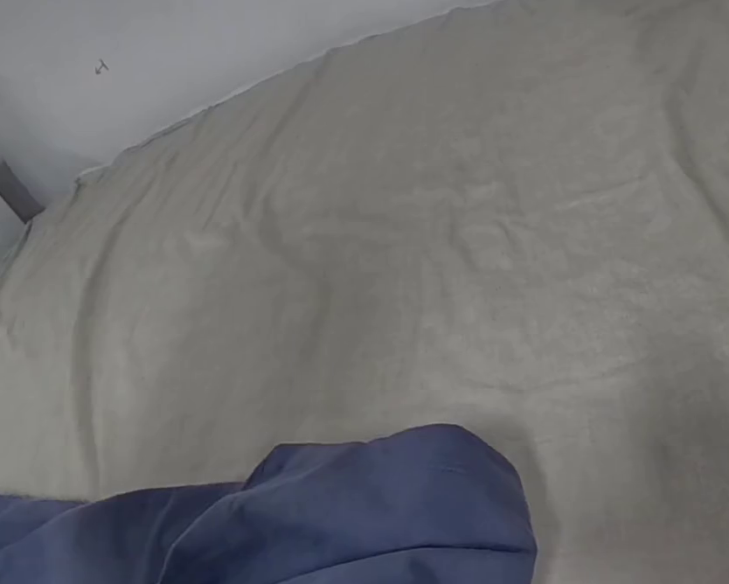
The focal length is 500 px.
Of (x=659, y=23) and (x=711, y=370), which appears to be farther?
(x=659, y=23)

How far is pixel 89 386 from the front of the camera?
1.588ft

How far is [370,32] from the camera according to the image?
111.9 cm

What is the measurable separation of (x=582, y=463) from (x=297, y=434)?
178 mm

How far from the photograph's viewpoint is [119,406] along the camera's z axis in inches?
17.03

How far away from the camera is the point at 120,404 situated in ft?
1.427

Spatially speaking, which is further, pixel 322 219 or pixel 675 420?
pixel 322 219

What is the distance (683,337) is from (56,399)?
609mm

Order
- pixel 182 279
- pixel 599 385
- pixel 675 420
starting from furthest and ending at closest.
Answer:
pixel 182 279
pixel 599 385
pixel 675 420

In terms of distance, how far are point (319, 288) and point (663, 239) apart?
0.257 m

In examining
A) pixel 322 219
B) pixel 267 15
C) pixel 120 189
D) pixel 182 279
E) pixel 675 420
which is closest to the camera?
pixel 675 420

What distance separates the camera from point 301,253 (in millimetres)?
446

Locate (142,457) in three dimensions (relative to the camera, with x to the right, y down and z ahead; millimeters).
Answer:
(-186, 123, 371)

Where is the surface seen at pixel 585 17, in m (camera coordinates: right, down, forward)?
(0.285, -0.412, 0.610)

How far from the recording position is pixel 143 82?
1.298 meters

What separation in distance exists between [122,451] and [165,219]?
38.7cm

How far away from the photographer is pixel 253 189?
1.966 ft

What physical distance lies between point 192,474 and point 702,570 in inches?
12.72

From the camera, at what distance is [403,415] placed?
281 millimetres

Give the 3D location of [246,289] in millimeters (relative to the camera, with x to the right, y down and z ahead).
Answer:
(-108, -4, 450)

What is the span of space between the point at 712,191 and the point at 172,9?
1315 mm

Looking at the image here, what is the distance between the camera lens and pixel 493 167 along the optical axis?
1.345ft

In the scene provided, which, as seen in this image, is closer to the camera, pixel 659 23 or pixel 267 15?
pixel 659 23
